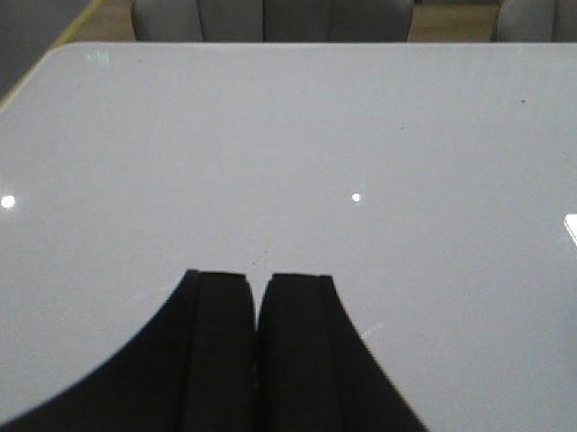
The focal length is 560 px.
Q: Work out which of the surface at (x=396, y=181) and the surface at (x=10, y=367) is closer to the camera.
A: The surface at (x=10, y=367) is closer.
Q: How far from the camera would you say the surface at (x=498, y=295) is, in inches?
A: About 17.0in.
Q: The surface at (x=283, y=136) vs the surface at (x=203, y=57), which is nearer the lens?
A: I'd say the surface at (x=283, y=136).
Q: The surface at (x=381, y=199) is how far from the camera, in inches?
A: Somewhere near 20.7in.
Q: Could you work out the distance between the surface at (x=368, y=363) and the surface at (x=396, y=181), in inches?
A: Straight line: 18.5in.
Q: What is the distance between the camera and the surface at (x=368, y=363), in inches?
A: The camera is 3.6in from the surface at (x=368, y=363).
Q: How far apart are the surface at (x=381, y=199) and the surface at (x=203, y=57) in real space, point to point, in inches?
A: Approximately 15.6in.
